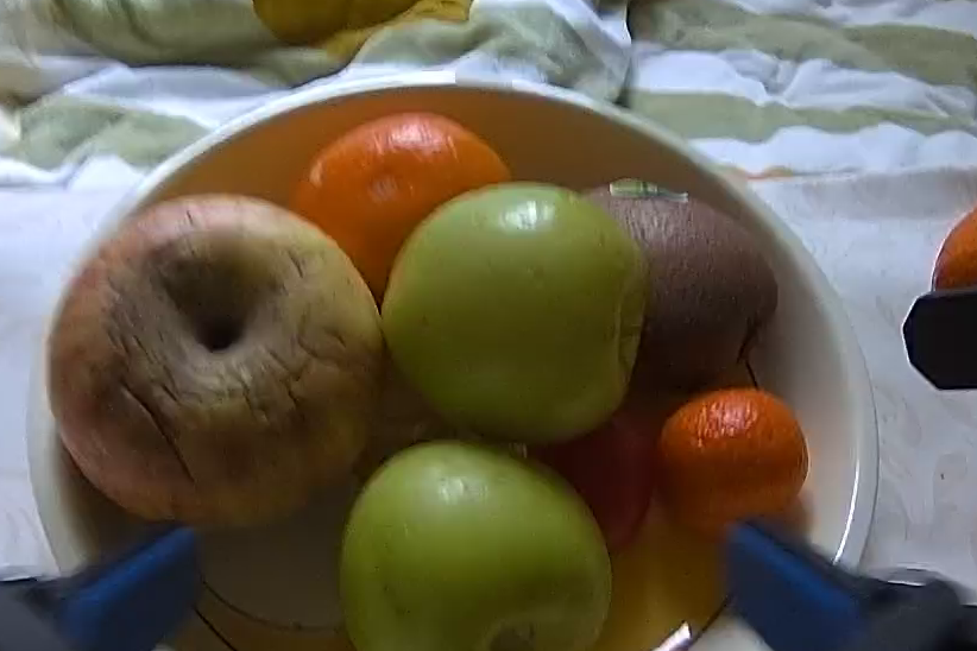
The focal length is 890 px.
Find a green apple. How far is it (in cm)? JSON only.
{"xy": [476, 573], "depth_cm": 14.6}
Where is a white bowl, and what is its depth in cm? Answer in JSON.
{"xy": [555, 138], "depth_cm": 25.0}
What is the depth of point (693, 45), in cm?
65.1
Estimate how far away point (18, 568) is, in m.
0.19
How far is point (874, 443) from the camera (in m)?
0.19
